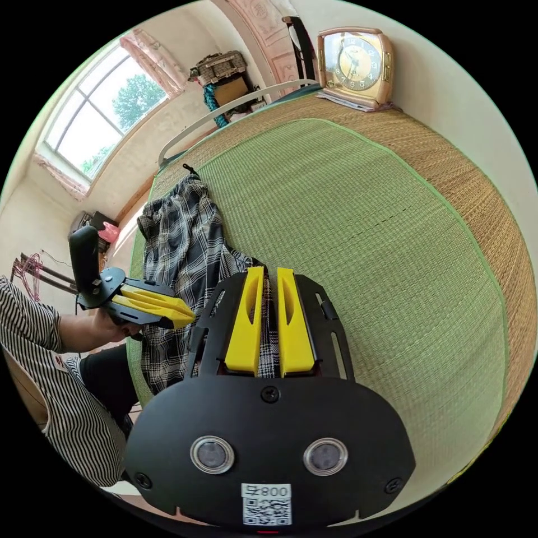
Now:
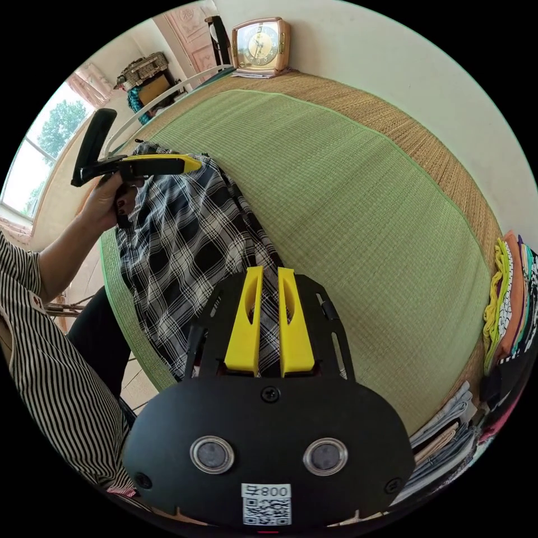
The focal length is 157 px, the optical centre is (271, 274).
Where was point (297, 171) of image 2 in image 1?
[386, 364]
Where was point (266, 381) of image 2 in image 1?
on the gripper
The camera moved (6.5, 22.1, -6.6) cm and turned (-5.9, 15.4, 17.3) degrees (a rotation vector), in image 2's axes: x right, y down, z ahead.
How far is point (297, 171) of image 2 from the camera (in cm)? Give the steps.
In image 1: (386, 364)
Lens distortion: too large to triangulate
Depth by eye ~ 23.3 cm
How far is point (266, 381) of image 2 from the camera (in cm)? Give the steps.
In image 1: it moves with the camera, so can't triangulate
Depth by eye ~ 4.9 cm
